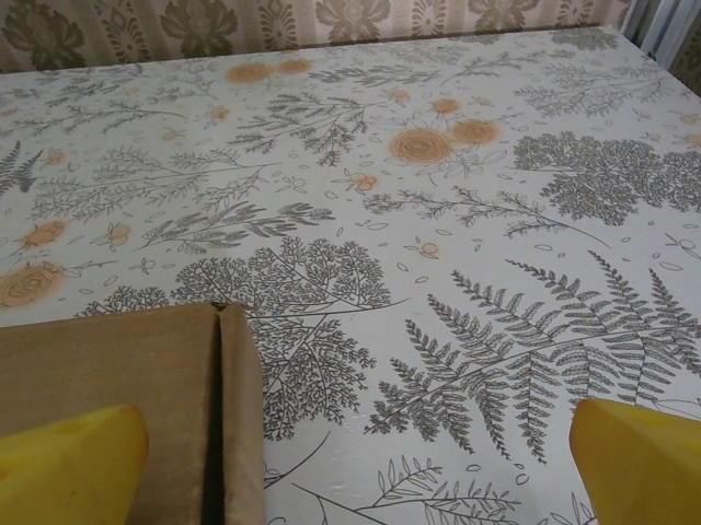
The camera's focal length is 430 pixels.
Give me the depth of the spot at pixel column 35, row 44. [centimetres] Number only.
39.0
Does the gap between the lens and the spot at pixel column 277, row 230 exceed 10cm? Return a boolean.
true
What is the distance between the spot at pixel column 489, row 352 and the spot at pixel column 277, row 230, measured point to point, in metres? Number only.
0.128
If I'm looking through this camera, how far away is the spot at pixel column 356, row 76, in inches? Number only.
14.0
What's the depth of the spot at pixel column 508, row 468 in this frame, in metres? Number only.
0.153
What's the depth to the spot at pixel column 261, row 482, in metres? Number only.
0.137
